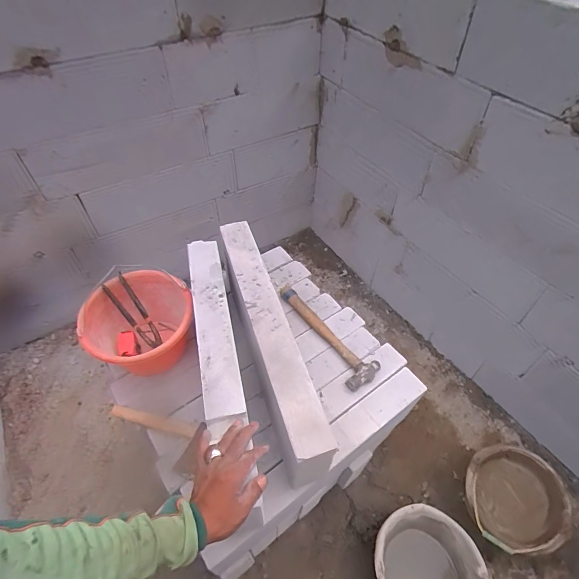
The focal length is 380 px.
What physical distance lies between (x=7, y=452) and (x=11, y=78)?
3.993ft

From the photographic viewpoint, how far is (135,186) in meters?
1.378

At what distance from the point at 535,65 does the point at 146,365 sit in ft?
3.732

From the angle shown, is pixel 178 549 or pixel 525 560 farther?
pixel 525 560

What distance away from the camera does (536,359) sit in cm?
116.6

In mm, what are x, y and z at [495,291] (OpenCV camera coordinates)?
(672, 8, 1223)

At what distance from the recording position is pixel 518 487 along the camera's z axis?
3.714 ft

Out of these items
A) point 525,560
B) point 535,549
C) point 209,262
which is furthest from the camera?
point 525,560

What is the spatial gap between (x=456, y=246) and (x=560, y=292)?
350 millimetres

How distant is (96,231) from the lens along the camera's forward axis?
1415 mm

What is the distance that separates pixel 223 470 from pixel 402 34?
121.4 centimetres

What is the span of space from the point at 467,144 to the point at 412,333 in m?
0.808

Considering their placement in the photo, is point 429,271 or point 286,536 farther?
point 429,271

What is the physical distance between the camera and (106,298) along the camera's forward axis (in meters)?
0.874

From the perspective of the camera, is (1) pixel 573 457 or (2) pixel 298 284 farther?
(1) pixel 573 457

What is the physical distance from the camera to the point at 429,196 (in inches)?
49.72

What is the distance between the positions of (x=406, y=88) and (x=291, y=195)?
0.722 metres

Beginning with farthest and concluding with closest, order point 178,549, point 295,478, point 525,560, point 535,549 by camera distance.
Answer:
1. point 525,560
2. point 535,549
3. point 295,478
4. point 178,549

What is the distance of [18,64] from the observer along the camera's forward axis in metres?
1.007

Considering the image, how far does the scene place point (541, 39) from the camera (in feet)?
2.659

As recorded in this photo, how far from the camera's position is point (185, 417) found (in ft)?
2.744

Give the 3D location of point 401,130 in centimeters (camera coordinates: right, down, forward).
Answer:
(37.3, -52.8, 124.7)

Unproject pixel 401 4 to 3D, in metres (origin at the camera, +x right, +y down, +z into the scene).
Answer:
(0.313, -0.797, 1.048)
